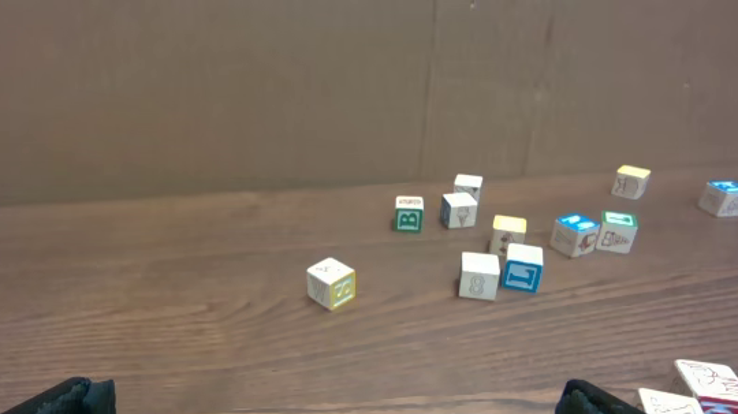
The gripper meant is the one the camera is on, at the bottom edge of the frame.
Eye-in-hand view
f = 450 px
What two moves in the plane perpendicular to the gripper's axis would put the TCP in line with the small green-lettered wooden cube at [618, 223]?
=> right: 29.3 centimeters, down: 9.6 centimeters
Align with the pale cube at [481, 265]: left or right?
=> right
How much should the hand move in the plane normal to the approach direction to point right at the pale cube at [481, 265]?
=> right: 14.1 centimeters, down: 11.0 centimeters
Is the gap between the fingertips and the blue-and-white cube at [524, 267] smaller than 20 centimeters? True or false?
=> false
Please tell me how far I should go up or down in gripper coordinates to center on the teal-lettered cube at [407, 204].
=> down: 10.0 centimeters
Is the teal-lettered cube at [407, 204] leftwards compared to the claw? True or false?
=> false
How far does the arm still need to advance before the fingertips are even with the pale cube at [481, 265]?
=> around 26.4 centimeters
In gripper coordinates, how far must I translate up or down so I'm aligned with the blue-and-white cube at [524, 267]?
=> down: 11.1 centimeters
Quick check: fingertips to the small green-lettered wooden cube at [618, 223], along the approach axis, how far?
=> around 32.5 centimeters
